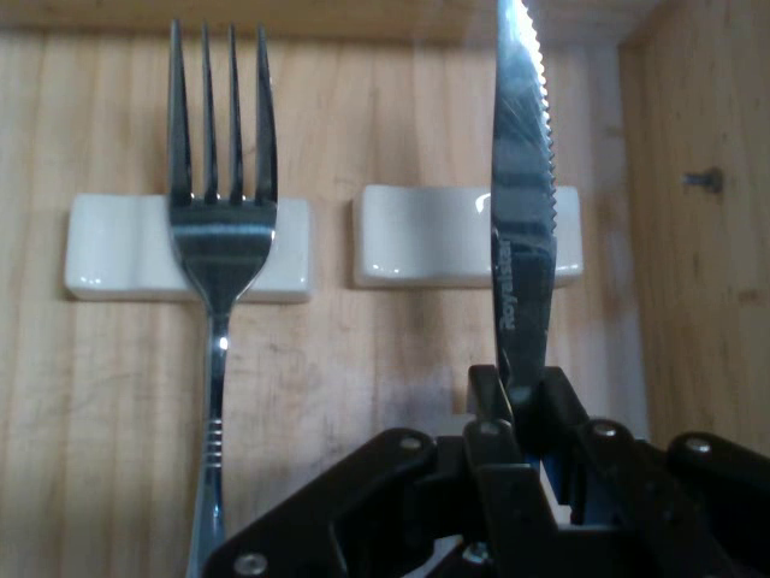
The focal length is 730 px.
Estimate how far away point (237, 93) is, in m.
0.228
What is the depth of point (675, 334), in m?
0.234
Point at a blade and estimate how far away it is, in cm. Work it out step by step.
Pixel: (523, 230)
Edges: (491, 211), (556, 211)
Size in the image = 556 - 491 = 65 px
True size ≈ 1.5 cm
Distance from the camera = focal length · true size / size in the image = 730 · 1.5 / 65 = 16.8 cm
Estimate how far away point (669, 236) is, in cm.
23.8
